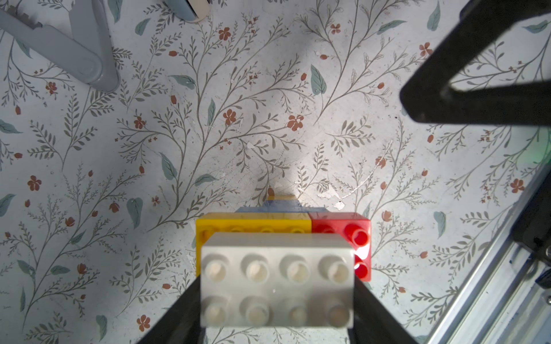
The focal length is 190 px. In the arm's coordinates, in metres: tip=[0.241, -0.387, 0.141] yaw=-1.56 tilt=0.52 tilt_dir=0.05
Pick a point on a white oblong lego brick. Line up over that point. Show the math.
White oblong lego brick: at (333, 269)
Spot straight below the gripper: (275, 281)
Error right in the image: about 0.023 m
Error up in the image: about 0.013 m
Image right, in the arm's axes = (cos(yaw), sin(yaw)) = (cos(-1.56), sin(-1.56)) = (0.011, -1.000)
Image up, in the arm's axes = (-sin(yaw), cos(yaw)) = (1.000, 0.011)
Move = error right * image right + error up * image up = 0.023 * (0.011, -1.000) + 0.013 * (1.000, 0.011) = (0.013, -0.023) m
Target = tip + move = (0.241, -0.387) + (0.013, -0.023) = (0.254, -0.410) m
Distance to move = sqrt(0.013^2 + (-0.023)^2) = 0.026 m
Lined up before the move (within 0.02 m)? 0.026 >= 0.02, so no
